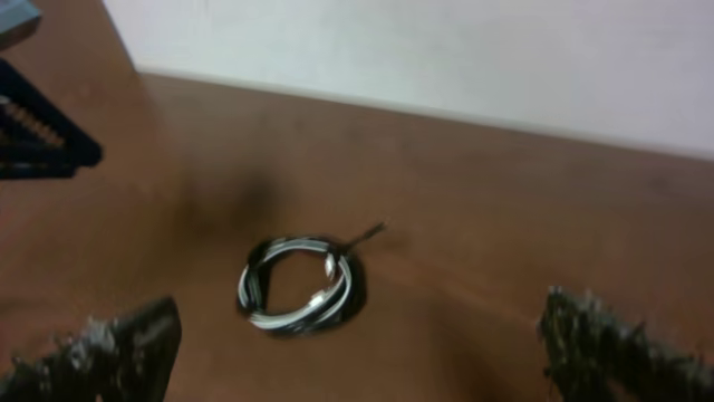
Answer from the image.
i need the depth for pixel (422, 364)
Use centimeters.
Pixel (422, 364) sits about 31.2 cm away.
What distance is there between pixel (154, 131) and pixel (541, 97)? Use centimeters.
That's roughly 67.3 cm.
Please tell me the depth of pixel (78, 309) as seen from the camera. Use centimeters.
39.1 cm or so.
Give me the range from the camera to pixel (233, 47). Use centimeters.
About 74.8 cm from the camera.
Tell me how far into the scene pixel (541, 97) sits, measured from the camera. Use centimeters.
Around 52.4 cm.
